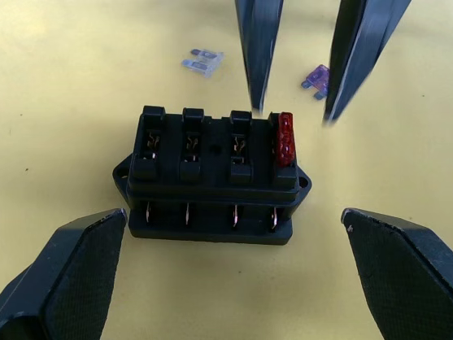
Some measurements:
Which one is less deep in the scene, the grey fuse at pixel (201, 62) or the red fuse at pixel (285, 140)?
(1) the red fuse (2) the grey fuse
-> 1
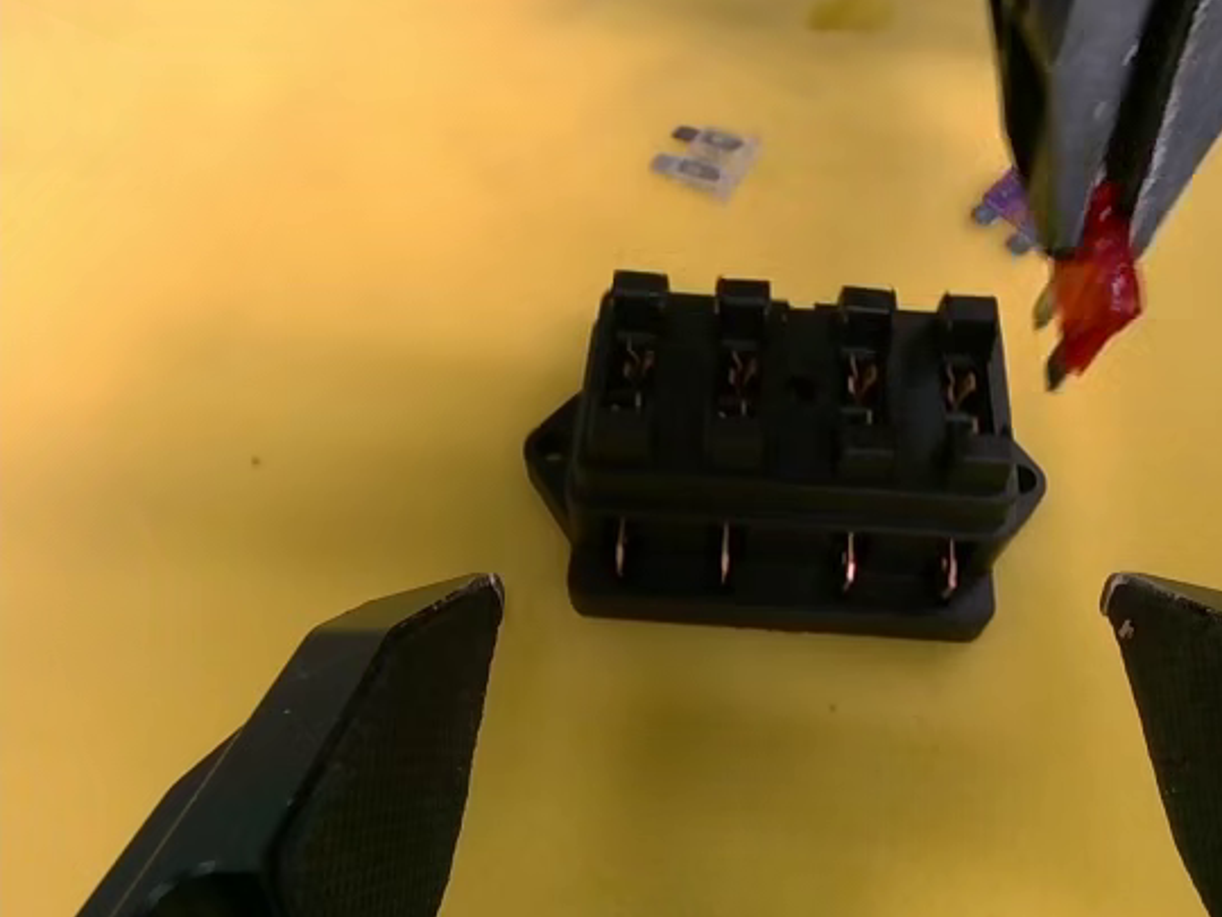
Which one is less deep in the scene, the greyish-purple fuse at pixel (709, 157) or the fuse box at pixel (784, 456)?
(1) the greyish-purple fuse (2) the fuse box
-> 2
